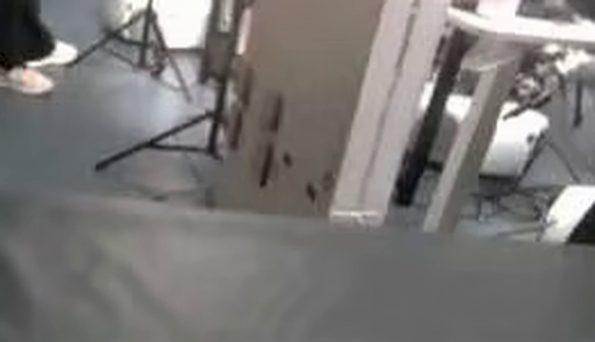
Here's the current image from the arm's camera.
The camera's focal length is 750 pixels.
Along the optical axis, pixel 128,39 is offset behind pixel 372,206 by 1.46 m.
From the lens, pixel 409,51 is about 1.41 m away.
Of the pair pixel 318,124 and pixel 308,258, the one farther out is pixel 318,124.
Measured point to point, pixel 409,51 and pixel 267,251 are 1.01 m apart.
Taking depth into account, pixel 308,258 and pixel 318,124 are 1.18 m apart.
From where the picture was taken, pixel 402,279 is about 0.46 m away.
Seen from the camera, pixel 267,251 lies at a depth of 0.45 m.
